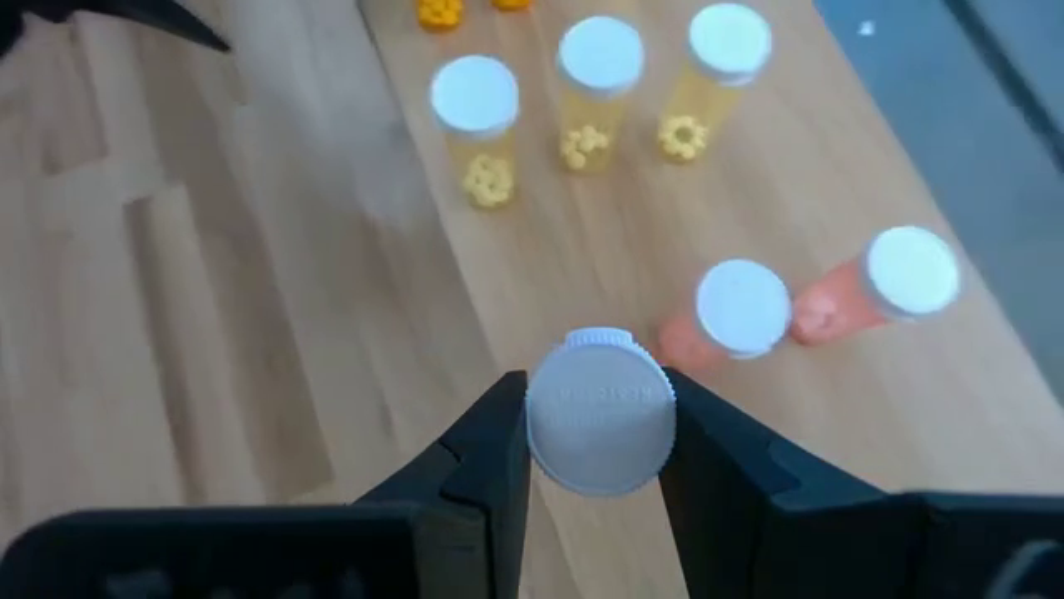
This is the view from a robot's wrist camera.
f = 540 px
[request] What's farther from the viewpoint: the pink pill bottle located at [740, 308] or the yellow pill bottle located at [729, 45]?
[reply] the yellow pill bottle
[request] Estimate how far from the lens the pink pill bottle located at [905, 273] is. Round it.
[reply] 0.15 metres
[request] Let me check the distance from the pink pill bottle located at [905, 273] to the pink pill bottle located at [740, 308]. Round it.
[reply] 0.05 metres
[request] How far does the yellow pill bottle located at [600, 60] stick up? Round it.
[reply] 0.06 metres
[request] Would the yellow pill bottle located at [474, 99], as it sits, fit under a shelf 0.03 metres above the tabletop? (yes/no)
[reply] no
